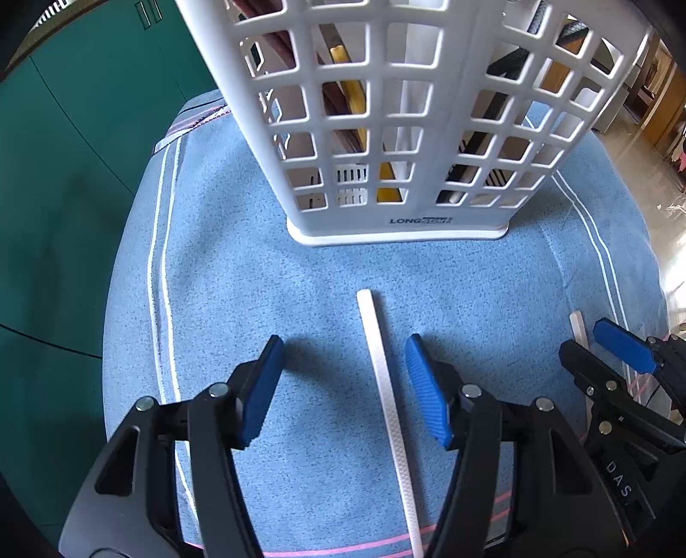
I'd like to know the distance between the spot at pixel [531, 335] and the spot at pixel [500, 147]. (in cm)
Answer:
Somewhere around 10.9 cm.
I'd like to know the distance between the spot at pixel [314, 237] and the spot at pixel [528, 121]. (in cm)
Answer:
Somewhere around 23.7 cm.
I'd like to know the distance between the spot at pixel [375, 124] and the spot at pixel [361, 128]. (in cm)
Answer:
Somewhere around 0.4 cm.
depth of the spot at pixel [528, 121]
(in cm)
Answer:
The depth is 17.7 cm.
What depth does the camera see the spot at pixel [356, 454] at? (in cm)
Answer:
Close to 10.8 cm.
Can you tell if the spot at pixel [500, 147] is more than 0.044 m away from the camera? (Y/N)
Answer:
Y
